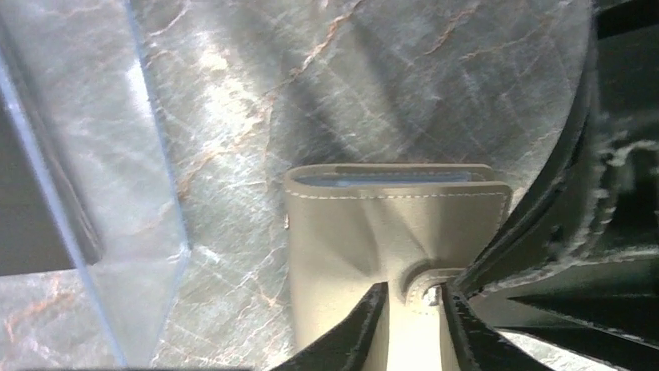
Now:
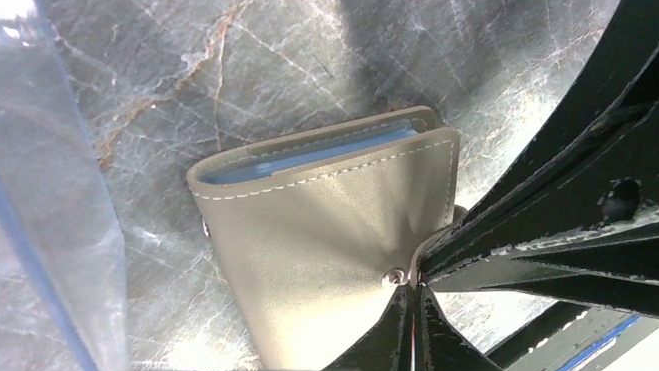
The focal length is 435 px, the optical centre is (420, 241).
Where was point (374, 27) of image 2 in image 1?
[394, 97]
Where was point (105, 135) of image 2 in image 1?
[185, 175]
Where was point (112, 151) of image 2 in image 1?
[188, 187]
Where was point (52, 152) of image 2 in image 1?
[149, 185]
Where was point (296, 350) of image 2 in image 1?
hidden
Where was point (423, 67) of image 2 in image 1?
[441, 130]
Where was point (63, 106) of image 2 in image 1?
[159, 153]
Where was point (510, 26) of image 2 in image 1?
[527, 95]
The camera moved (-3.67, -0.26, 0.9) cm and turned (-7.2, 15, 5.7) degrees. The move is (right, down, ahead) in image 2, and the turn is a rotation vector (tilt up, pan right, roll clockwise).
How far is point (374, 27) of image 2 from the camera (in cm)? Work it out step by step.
In image 1: (394, 97)
Lens distortion: small
With the camera's turn undone = (394, 97) rotated by (7.2, -15, -5.7) degrees = (251, 32)
Disparity in x = 251 - 374 = -123 px
Pixels from centre = 251 - 420 = -169 px
Depth = (focal length * move right - pixels from centre * move ahead) / disparity = (435 * (-3.67) - (-169) * 0.9) / (-123) = (-1596.45 - (-152.1)) / (-123) = -1444.35 / (-123) = 11.7 cm
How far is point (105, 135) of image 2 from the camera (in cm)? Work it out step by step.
In image 1: (185, 175)
Lens distortion: small
With the camera's turn undone = (185, 175) rotated by (7.2, -15, -5.7) degrees = (-12, 133)
Disparity in x = -12 - 105 = -117 px
Pixels from centre = -12 - 420 = -432 px
Depth = (focal length * move right - pixels from centre * move ahead) / disparity = (435 * (-3.67) - (-432) * 0.9) / (-117) = (-1596.45 - (-388.8)) / (-117) = -1207.65 / (-117) = 10.3 cm
